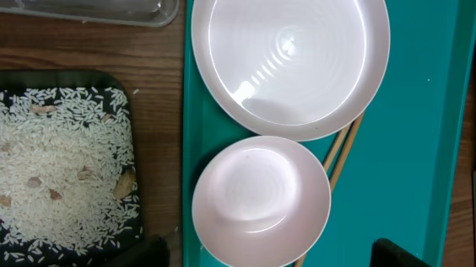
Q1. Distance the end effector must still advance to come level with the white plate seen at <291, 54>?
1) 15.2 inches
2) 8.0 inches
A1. 2) 8.0 inches

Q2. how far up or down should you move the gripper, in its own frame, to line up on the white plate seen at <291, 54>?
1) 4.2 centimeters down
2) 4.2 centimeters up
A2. 2) 4.2 centimeters up

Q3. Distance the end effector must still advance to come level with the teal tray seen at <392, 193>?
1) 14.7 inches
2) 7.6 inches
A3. 2) 7.6 inches

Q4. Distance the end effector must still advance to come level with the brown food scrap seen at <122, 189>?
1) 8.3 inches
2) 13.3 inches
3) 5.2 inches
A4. 3) 5.2 inches

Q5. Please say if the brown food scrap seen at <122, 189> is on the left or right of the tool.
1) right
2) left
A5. 2) left

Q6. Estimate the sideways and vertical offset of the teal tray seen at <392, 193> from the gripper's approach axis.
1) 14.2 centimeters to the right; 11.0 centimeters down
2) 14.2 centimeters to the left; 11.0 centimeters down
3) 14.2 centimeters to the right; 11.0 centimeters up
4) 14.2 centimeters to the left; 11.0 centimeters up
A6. 1) 14.2 centimeters to the right; 11.0 centimeters down

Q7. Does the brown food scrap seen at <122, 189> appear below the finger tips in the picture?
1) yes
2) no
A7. 2) no

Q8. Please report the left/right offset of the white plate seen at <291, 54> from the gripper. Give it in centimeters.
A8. 2.0 centimeters to the right

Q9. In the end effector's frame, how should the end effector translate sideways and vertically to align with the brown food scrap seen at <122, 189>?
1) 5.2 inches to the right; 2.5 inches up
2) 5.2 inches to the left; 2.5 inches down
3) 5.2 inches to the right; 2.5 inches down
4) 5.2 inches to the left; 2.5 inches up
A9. 2) 5.2 inches to the left; 2.5 inches down

